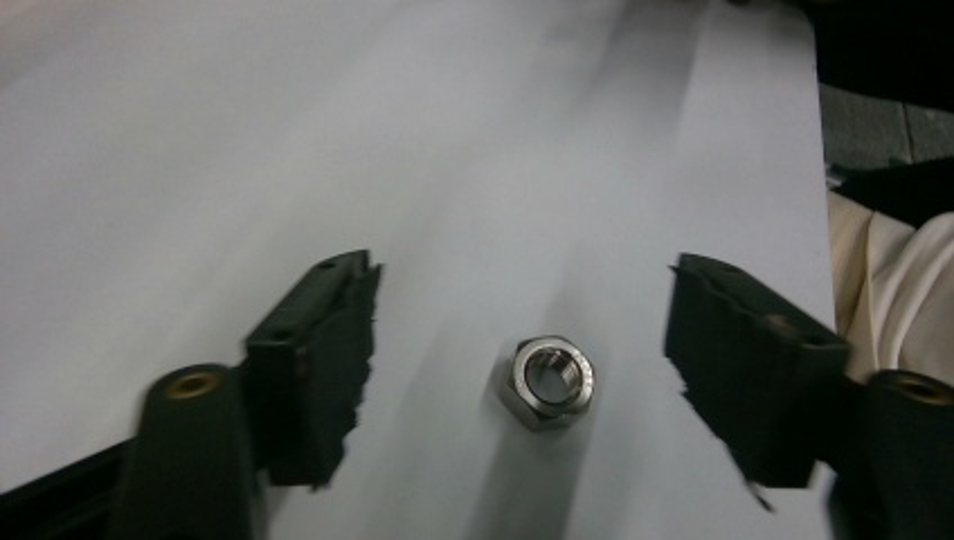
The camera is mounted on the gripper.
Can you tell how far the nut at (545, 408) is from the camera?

about 12cm

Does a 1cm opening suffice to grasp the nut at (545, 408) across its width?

no

